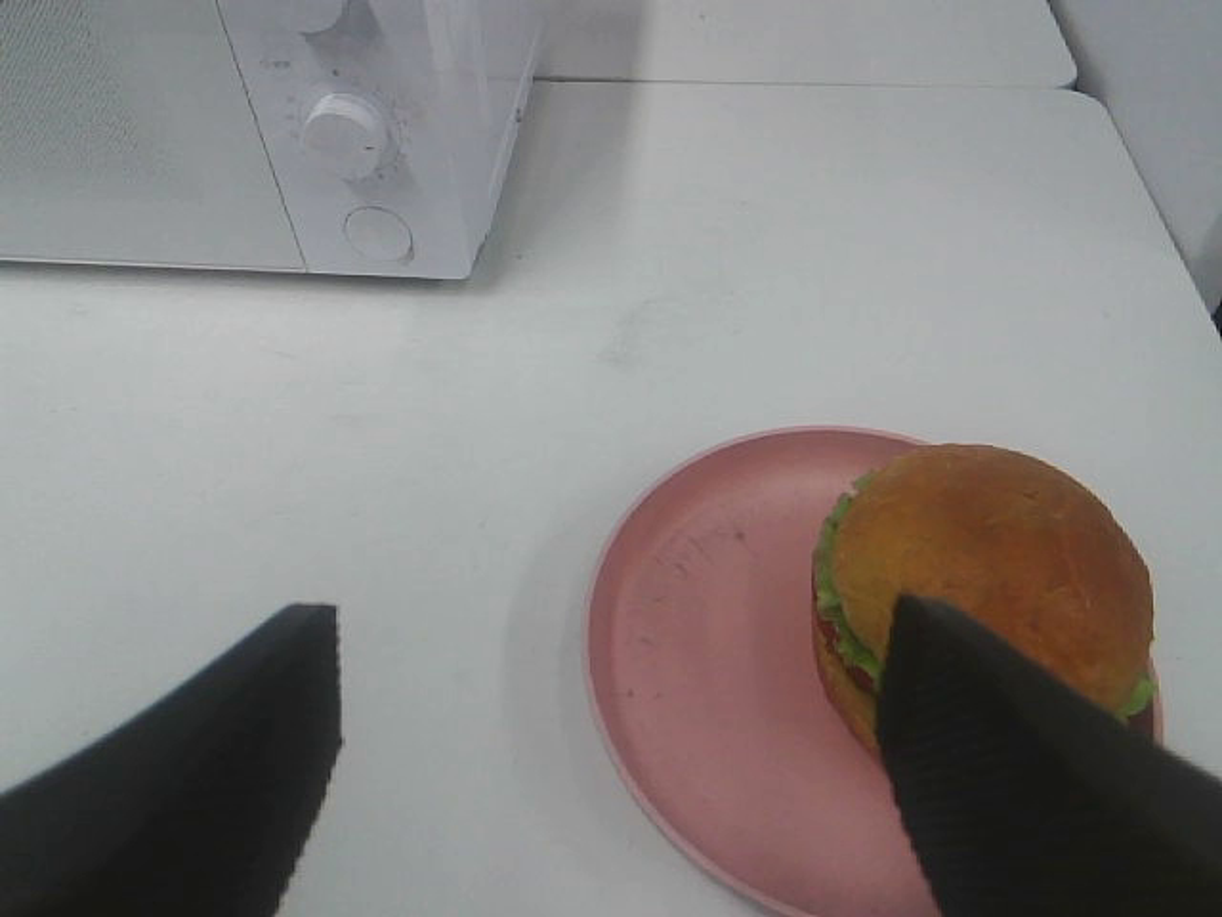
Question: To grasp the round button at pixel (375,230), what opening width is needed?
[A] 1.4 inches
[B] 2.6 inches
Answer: A

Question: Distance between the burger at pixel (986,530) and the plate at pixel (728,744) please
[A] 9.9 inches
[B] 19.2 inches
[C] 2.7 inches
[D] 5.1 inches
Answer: D

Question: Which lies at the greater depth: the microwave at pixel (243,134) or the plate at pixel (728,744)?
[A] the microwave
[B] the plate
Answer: A

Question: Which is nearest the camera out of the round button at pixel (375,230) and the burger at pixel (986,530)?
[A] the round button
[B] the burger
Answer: B

